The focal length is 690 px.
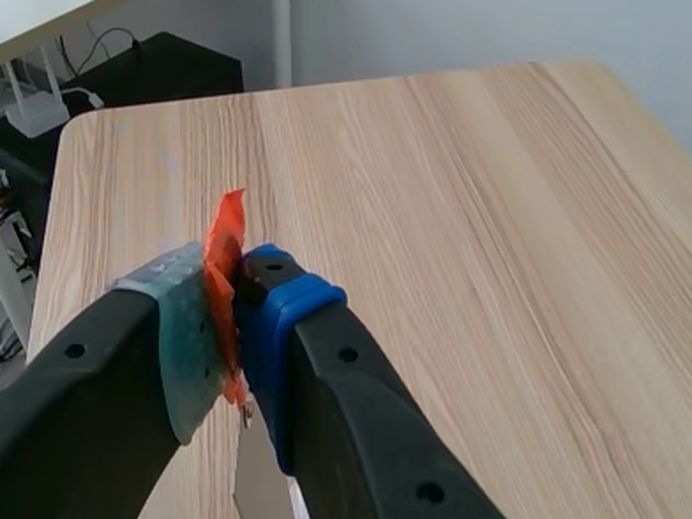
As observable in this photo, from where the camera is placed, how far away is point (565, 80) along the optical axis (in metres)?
0.755

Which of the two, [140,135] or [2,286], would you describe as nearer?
[140,135]

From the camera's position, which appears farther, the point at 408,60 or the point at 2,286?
the point at 408,60

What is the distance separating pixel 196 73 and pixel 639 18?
73.7 centimetres

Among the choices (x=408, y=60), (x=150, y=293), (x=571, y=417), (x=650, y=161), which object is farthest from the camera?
(x=408, y=60)

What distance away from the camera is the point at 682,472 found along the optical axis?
44.5cm

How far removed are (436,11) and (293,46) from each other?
1.085 ft

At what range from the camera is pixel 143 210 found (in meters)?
0.605

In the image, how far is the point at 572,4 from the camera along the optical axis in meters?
0.917

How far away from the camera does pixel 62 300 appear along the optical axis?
532 mm

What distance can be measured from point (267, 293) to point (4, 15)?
0.925 m

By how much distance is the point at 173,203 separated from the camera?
0.612 metres

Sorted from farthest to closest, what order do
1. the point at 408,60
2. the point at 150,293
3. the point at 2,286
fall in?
the point at 408,60
the point at 2,286
the point at 150,293

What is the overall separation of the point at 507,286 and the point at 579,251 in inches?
3.00

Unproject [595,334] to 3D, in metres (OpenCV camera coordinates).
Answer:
(0.183, 0.055, 0.520)

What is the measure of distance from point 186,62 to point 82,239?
0.775 meters

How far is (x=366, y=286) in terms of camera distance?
21.60 inches

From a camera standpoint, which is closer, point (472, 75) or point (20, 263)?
point (472, 75)

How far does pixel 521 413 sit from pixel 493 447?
0.110 ft

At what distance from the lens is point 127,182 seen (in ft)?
2.075

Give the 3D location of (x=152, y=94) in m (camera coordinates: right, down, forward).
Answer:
(-0.342, -0.292, 1.200)

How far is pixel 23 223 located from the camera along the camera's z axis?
3.975ft

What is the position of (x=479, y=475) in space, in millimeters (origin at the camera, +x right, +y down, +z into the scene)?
(83, 136, 441)
